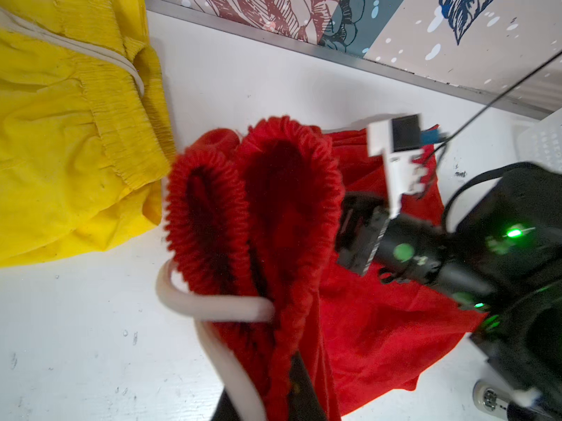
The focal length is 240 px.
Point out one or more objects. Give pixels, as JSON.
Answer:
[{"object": "white drawstring", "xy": [218, 302]}, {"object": "gathered waistband", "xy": [287, 189]}]

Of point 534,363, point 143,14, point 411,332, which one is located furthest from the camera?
point 411,332

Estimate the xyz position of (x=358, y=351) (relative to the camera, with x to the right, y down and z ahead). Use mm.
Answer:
(94, 162, 300)

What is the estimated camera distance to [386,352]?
31.4cm

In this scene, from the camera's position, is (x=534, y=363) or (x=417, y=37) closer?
(x=534, y=363)

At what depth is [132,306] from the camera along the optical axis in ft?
0.776

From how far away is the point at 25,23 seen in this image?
190mm

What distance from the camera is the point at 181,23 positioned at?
0.294m

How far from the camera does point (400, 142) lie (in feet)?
0.751

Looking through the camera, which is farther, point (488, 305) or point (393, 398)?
point (393, 398)

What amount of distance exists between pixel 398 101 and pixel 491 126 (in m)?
0.225

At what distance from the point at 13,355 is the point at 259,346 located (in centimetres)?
27.9

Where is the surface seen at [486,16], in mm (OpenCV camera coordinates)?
(305, -271, 368)

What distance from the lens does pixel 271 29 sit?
1.189 ft

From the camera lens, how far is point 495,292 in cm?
21.1

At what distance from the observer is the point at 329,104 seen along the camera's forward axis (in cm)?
35.7

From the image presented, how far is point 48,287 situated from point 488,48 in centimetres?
69.5

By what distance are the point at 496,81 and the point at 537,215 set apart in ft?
1.609
